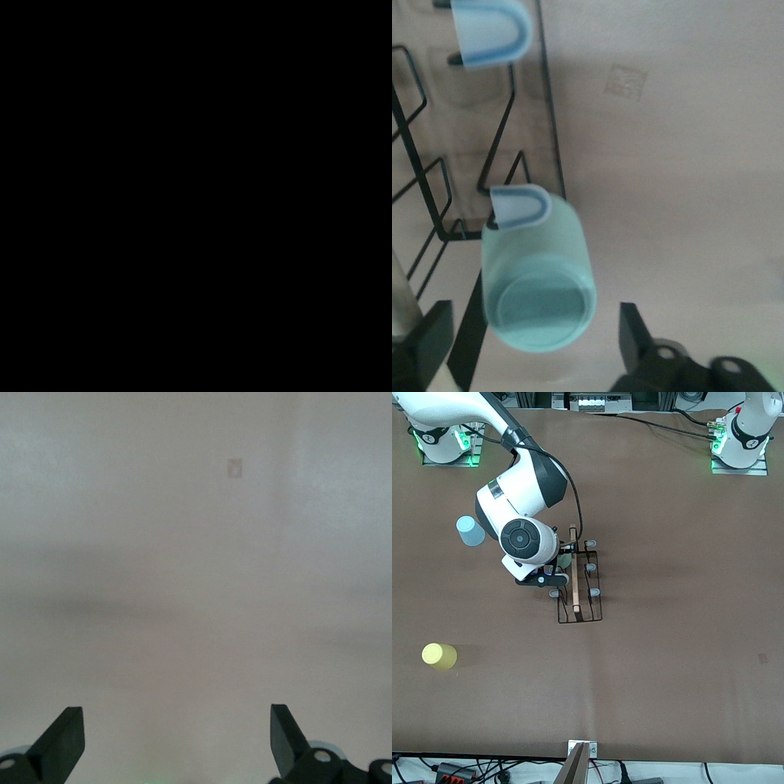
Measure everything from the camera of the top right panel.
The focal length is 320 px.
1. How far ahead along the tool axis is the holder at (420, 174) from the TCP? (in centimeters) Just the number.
13.4
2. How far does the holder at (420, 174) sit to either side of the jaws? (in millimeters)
left by 116
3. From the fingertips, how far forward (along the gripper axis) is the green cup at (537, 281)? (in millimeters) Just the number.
17
